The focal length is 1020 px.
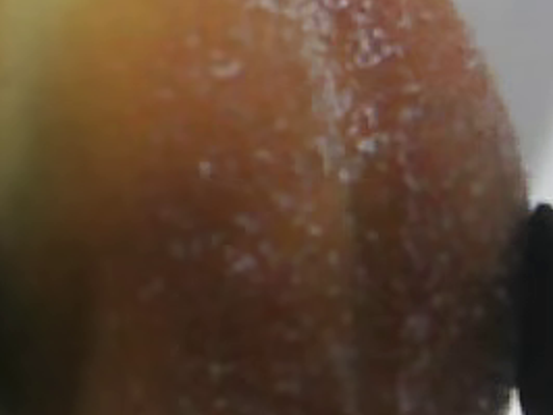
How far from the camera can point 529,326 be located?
0.392ft

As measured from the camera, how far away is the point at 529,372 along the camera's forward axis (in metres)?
0.12

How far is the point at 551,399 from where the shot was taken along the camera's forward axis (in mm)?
114

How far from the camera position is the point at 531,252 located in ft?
0.39

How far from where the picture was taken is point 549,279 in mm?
111

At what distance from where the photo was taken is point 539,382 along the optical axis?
11.8cm

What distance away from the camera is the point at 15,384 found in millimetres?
107

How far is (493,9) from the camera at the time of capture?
0.17 metres

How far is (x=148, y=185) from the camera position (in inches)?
3.78
